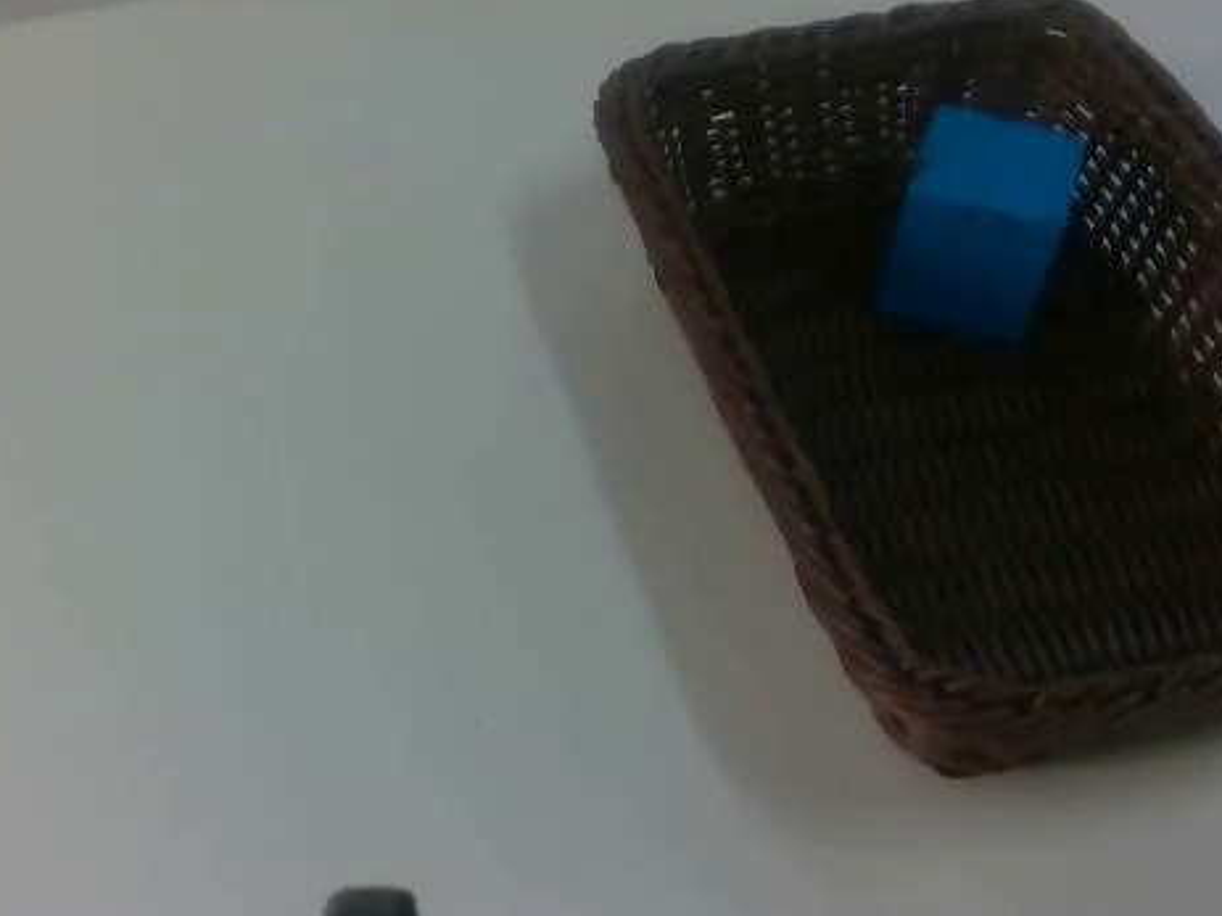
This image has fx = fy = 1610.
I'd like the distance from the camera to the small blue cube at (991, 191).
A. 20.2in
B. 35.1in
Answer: A. 20.2in
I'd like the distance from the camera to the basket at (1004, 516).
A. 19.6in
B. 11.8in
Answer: A. 19.6in
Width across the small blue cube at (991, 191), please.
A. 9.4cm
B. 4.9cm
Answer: B. 4.9cm
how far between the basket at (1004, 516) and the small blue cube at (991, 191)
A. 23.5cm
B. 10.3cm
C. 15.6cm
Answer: B. 10.3cm
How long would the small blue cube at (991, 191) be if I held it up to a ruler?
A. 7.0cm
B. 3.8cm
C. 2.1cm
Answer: A. 7.0cm
